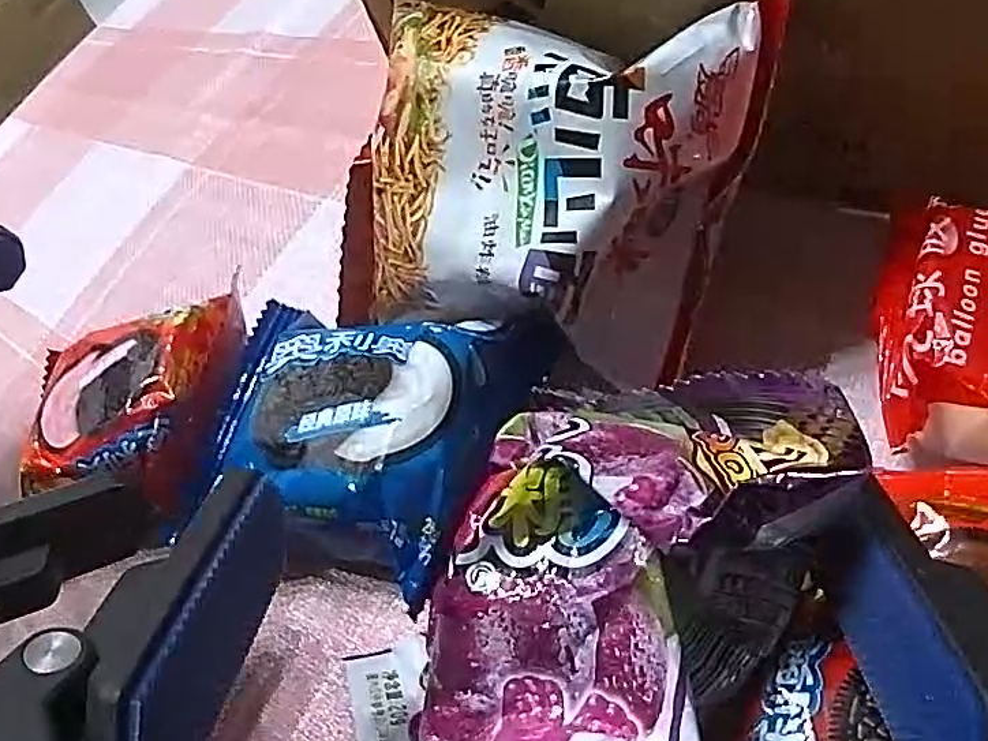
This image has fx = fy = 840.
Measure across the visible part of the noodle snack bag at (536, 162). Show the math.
Real span ≈ 9.1 cm
Endpoints: (373, 136), (733, 194)
Span in pixels = √((733 - 373)² + (194 - 136)²) = 365 px
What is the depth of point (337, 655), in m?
0.181
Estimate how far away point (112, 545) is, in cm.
13.3
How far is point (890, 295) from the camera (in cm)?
18.2
